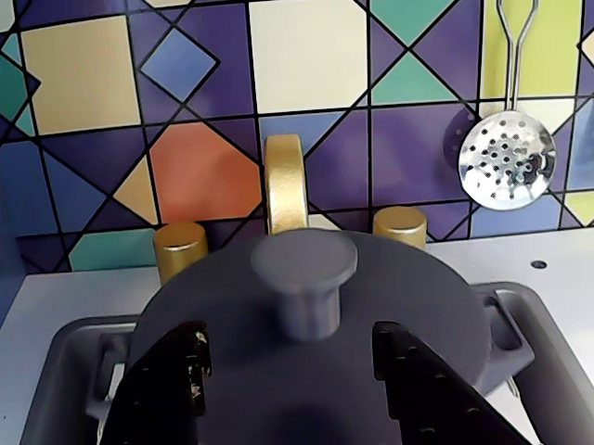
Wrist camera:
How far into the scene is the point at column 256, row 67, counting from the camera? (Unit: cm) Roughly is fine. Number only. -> 29
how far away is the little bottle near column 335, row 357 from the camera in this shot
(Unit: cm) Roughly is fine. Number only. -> not visible
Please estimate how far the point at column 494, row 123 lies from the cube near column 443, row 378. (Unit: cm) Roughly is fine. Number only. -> not found
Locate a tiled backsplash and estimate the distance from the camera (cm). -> column 195, row 171, 31 cm
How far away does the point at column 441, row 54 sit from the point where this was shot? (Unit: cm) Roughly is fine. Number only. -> 29
